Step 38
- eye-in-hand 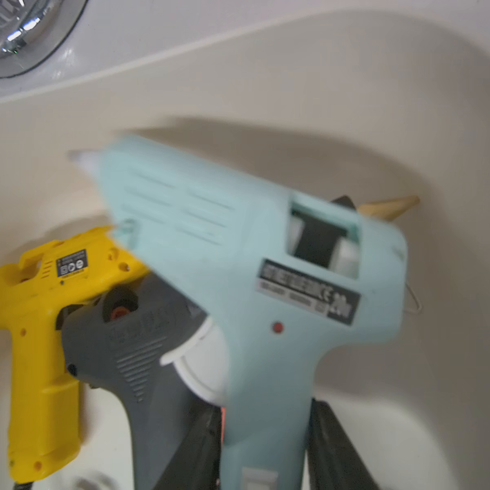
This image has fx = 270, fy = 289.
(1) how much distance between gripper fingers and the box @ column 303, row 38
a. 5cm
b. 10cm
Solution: b
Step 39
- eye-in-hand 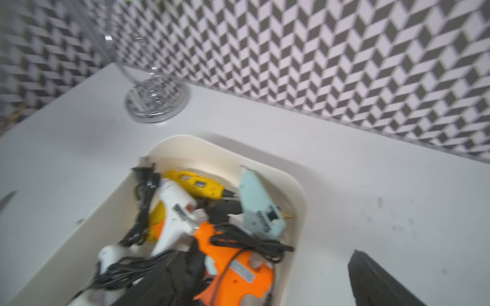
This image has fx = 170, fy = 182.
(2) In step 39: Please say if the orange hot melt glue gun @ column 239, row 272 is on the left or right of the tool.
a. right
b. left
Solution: b
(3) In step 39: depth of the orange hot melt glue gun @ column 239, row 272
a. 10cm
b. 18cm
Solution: b
